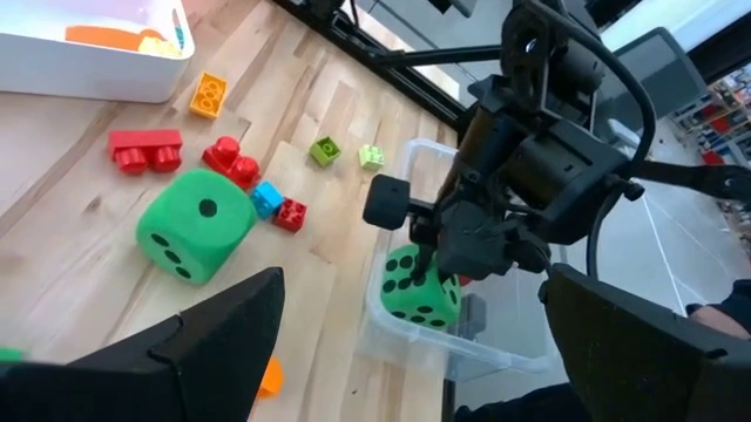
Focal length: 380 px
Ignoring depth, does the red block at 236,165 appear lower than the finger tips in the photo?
No
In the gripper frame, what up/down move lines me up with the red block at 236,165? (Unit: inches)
Down: 1.6 inches
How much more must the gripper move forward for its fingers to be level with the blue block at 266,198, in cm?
31.7 centimeters
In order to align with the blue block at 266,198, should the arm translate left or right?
Left
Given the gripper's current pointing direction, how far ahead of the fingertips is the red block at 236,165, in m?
0.327 meters
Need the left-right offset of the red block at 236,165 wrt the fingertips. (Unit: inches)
Left: 6.8 inches
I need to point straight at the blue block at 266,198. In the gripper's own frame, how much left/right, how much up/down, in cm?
Left: 13.9 centimeters and down: 7.6 centimeters
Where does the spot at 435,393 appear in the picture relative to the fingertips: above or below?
Below
